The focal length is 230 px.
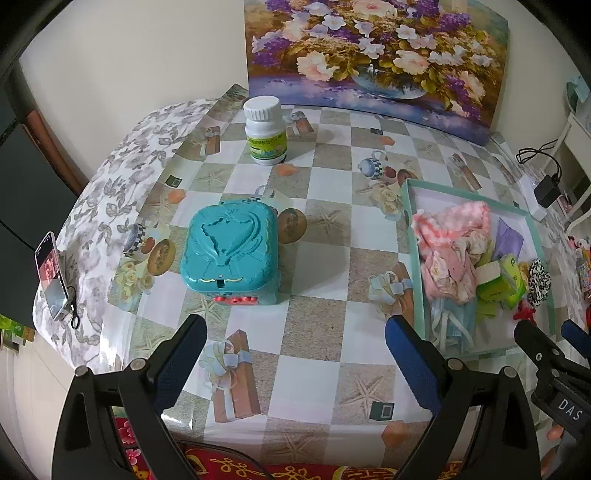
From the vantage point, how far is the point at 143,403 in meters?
0.046

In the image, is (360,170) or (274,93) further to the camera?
(274,93)

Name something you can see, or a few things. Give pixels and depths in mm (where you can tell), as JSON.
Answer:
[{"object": "teal box", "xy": [230, 246], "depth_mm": 172}, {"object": "phone", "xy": [50, 271]}, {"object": "white bottle", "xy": [265, 130], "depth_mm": 278}]

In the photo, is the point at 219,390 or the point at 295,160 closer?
the point at 219,390

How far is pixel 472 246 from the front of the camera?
0.630ft

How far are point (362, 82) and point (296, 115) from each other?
16.4 cm

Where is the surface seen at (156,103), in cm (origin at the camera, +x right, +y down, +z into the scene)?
(-45.0, -49.0, 51.3)

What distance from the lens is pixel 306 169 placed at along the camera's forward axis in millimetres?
332

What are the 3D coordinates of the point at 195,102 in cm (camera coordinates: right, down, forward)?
(-28.0, -42.9, 49.3)

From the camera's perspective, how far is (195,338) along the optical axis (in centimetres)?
9.7

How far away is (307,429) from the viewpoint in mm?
173

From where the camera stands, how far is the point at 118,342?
0.694ft

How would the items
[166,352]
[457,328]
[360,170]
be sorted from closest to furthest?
[166,352], [457,328], [360,170]

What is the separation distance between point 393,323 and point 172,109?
0.732 metres

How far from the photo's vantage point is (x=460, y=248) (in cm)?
19.4

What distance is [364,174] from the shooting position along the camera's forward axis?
1.058ft

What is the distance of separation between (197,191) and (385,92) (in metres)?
0.430

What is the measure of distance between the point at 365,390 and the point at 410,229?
193mm
